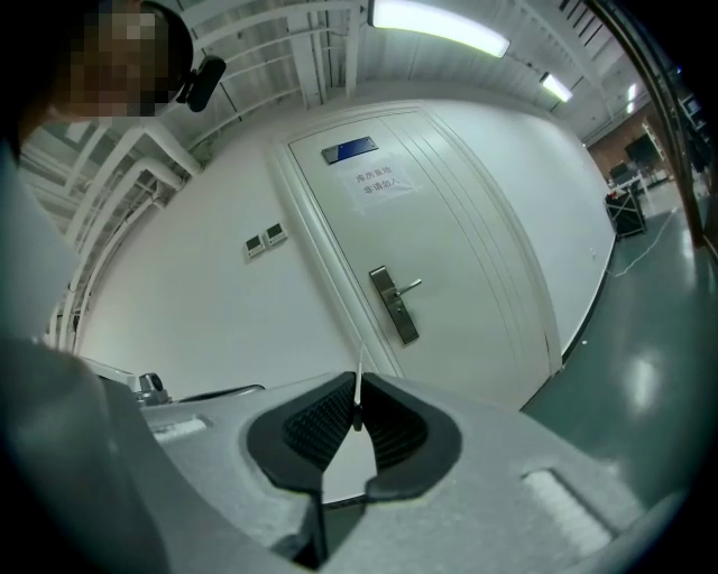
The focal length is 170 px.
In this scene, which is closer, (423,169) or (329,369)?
(329,369)

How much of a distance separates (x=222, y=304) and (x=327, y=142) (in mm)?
949

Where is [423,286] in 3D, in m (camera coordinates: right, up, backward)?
(0.263, 0.002, -0.683)

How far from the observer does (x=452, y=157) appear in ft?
2.460

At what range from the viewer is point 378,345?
2.127ft

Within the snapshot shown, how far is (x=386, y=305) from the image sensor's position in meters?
0.667

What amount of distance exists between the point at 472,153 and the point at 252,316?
1.450m

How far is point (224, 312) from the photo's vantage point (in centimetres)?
62.9

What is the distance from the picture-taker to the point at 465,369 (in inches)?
25.88

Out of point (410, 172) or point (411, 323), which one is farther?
point (410, 172)

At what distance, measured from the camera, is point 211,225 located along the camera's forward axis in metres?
0.661

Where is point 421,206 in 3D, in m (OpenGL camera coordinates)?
(0.279, 0.368, -0.714)

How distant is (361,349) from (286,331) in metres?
0.307

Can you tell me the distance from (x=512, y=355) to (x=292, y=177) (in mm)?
1410

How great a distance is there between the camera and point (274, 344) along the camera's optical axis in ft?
2.063

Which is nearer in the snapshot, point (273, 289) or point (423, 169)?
point (273, 289)

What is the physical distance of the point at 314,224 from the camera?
26.60 inches

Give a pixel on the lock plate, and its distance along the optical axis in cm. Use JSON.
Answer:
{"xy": [395, 305], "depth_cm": 66.4}

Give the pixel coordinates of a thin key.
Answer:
(357, 397)
